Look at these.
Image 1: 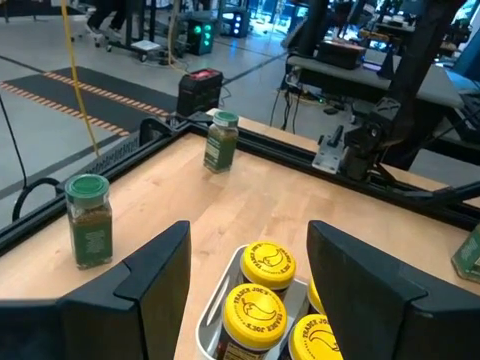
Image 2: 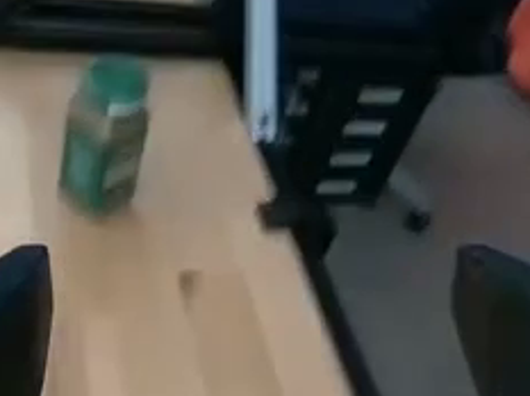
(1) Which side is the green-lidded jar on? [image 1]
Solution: Left.
